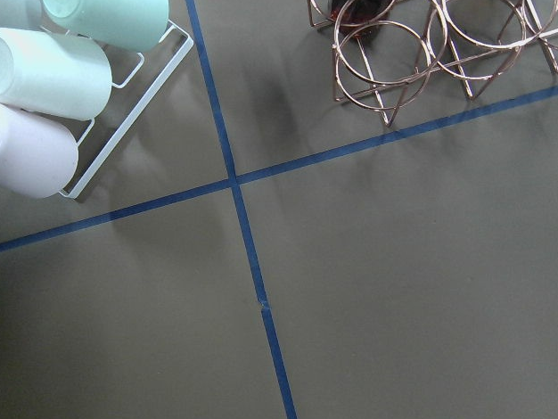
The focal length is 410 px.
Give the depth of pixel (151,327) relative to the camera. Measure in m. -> Looks like 0.446 metres.
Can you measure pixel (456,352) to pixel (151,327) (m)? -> roughly 0.314 metres
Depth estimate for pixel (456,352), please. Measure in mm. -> About 401 millimetres from the camera.
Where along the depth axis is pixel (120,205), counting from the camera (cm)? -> I'd say 46.5 centimetres.
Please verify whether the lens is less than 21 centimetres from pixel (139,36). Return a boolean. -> false
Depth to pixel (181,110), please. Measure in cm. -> 46.7 centimetres from the camera.
